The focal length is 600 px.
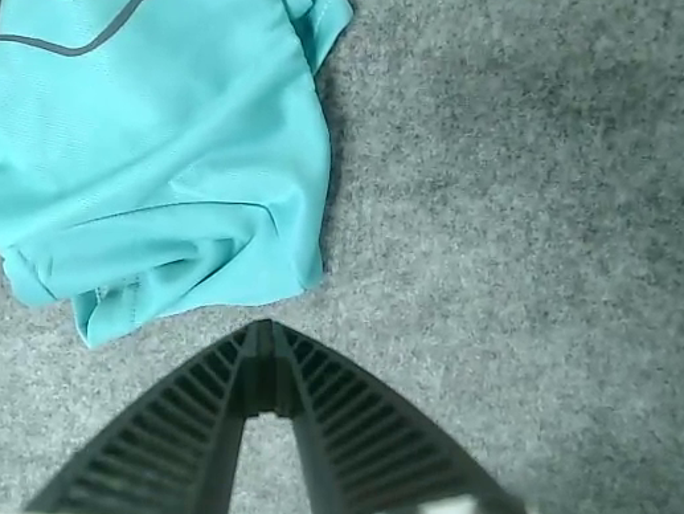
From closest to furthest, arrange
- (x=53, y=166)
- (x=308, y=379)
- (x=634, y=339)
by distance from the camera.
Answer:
(x=308, y=379)
(x=53, y=166)
(x=634, y=339)

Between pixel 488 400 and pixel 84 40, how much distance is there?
200 millimetres

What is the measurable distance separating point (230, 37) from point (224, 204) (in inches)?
2.31

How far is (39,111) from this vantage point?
0.206m

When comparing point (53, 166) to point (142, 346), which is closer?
point (53, 166)

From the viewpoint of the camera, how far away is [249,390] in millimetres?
116

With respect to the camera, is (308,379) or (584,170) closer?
(308,379)

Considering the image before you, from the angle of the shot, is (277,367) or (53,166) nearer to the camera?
(277,367)

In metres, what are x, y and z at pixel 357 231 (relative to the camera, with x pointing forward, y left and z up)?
(0.238, -0.006, 0.010)

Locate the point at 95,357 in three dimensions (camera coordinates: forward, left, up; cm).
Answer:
(25.5, 10.6, -4.3)

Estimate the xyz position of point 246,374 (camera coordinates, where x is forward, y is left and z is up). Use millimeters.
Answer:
(115, 18, -23)

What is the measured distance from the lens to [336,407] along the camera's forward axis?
0.101m

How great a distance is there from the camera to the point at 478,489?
0.271 ft

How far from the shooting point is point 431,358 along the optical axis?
24.4cm

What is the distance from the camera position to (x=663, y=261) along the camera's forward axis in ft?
0.768

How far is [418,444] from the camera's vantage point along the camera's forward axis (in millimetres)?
92

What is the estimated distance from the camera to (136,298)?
0.758 feet

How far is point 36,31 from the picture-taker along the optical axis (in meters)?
0.189

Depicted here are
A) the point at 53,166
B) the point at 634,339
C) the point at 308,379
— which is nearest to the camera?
the point at 308,379

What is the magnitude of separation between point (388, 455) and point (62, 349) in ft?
0.687

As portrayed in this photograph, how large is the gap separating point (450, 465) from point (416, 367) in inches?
6.27

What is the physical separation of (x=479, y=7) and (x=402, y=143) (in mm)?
56

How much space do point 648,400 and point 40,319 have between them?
0.252 meters
